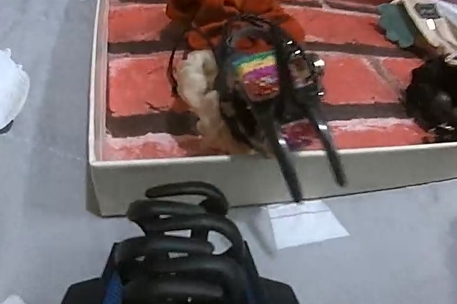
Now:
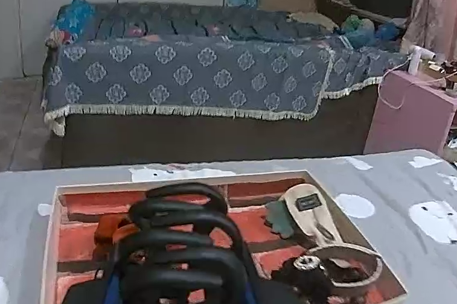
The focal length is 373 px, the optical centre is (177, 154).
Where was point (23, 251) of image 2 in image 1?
[55, 34]
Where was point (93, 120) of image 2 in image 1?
out of view
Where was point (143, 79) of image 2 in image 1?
out of view
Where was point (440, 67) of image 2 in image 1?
out of view
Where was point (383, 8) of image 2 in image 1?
out of view
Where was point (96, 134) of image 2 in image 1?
out of view
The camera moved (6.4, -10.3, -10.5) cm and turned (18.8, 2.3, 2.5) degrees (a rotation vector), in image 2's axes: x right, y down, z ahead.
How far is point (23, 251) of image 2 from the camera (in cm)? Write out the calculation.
Match in image 1: (55, 34)
Lens distortion: too large to triangulate
Depth: about 36.7 cm
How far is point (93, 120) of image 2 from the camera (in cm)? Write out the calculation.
Match in image 1: out of view, so can't triangulate
Depth: about 149.8 cm
